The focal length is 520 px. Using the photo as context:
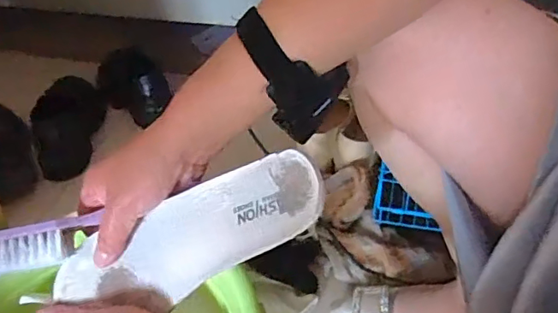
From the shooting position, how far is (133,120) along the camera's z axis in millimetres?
1083

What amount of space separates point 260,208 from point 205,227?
0.146 feet

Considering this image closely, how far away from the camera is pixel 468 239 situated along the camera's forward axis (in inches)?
16.14

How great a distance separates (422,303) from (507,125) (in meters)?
0.302

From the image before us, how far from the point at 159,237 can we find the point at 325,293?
1.218 ft

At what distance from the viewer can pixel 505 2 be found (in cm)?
39.2

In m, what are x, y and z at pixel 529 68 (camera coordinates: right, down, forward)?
(0.193, -0.068, 0.395)

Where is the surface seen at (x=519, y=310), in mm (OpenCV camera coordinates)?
(153, 98, 328)

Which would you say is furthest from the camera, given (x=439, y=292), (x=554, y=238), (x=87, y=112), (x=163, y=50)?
(x=163, y=50)

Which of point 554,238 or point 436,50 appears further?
point 436,50

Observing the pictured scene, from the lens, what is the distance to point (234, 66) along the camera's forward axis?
36.4 centimetres

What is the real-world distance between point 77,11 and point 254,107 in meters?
0.939

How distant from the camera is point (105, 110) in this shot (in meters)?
1.058

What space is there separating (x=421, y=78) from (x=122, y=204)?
0.798 feet

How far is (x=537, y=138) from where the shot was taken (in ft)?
1.303

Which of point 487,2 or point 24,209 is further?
point 24,209

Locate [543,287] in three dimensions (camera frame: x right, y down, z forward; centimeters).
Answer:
(17.0, 8.5, 33.0)

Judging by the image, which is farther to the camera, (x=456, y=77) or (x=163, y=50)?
(x=163, y=50)

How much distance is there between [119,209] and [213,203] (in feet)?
0.227

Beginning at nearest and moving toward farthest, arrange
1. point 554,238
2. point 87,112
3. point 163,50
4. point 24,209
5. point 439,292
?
point 554,238
point 439,292
point 24,209
point 87,112
point 163,50

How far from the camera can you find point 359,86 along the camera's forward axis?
0.420 meters

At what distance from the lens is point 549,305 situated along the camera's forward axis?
32.3cm

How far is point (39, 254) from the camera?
0.379 m
